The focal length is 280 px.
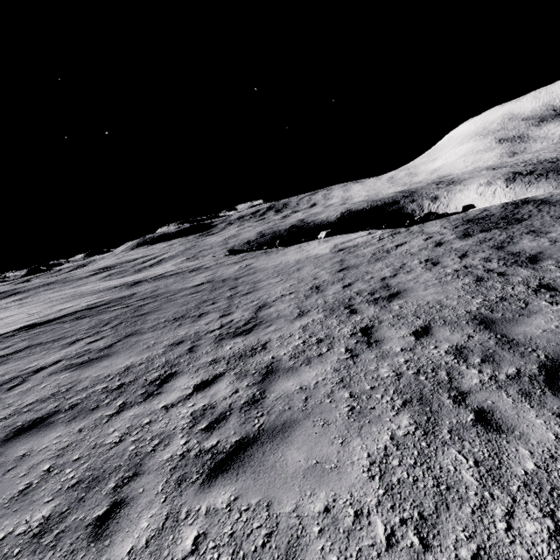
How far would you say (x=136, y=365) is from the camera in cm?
644

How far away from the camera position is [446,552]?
202 centimetres

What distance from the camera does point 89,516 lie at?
288 centimetres

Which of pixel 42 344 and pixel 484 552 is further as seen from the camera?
pixel 42 344

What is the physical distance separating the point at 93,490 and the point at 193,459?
1.14 m

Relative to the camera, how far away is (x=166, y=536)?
2.52m

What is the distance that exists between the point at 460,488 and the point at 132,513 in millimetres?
3134

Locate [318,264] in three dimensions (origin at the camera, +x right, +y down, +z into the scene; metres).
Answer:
(1.87, -0.75, 13.77)

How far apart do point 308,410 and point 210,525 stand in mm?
1689

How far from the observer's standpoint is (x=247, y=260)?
21.2m

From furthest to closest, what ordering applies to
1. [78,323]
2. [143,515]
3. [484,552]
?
[78,323], [143,515], [484,552]

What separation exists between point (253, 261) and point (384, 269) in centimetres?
1129

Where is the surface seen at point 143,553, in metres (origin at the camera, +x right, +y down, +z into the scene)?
(-1.18, 2.37, 2.42)

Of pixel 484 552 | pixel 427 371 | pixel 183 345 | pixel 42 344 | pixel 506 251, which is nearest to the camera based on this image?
pixel 484 552

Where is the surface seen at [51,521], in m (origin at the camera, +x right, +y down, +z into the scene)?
(-2.37, 2.51, 2.90)

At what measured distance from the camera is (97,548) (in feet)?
8.40

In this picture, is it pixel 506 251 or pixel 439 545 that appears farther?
pixel 506 251

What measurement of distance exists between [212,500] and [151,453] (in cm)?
126

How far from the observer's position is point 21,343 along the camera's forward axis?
34.3ft

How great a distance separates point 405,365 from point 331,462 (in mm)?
2127

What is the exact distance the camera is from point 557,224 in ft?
34.0

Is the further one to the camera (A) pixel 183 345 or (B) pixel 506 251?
(B) pixel 506 251

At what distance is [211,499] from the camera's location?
9.15 feet
